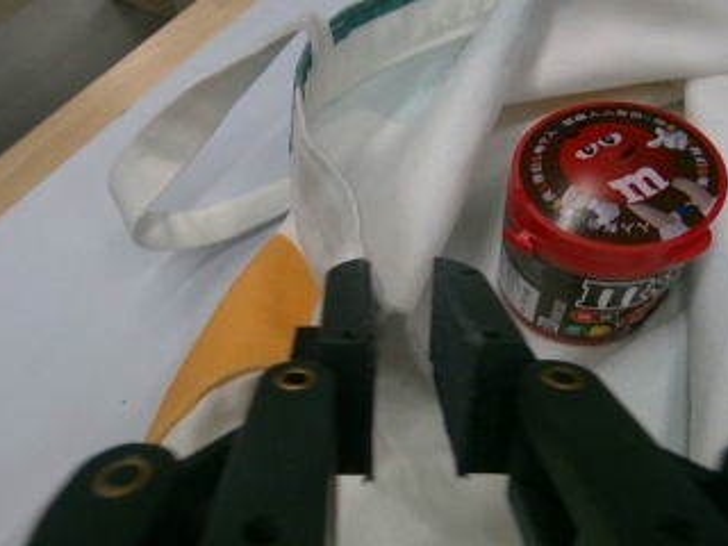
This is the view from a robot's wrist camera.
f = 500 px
Along the camera's viewing axis, how much farther is pixel (58,217) than pixel (192,328)? A rough figure will do. Answer: 6 cm more distance.
Quick one: pixel (672,196) or pixel (499,194), which is farther out from the camera? Answer: The farther one is pixel (499,194).
the depth at pixel (94,426)? A rough figure will do. Answer: I'd estimate 22 cm.
How far away does pixel (497,255) sit from the point where this was shot? A rough figure will do. Answer: Approximately 23 cm.
Range to pixel (42,433)? A rough figure will do. Answer: 23 cm or so.
how far is it pixel (192,328) to pixel (94,426)
A rough figure will do. Answer: That's roughly 6 cm.
